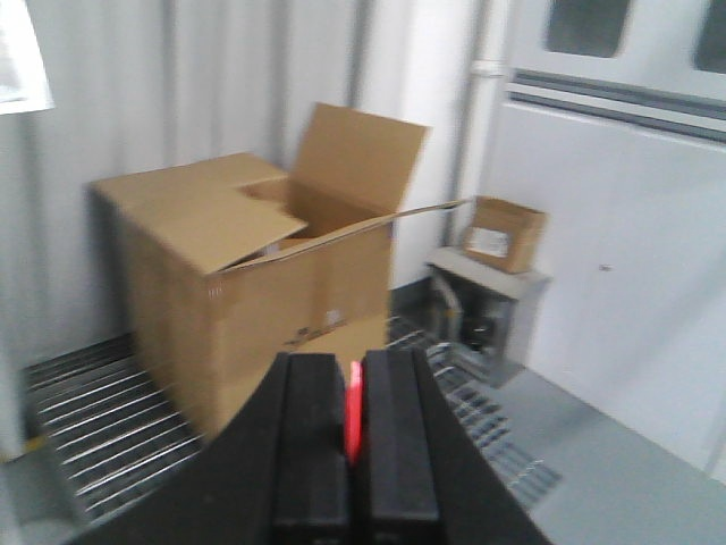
how wide the cardboard box located at [505, 229] is? (in meters) Return JSON. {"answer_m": 0.20}
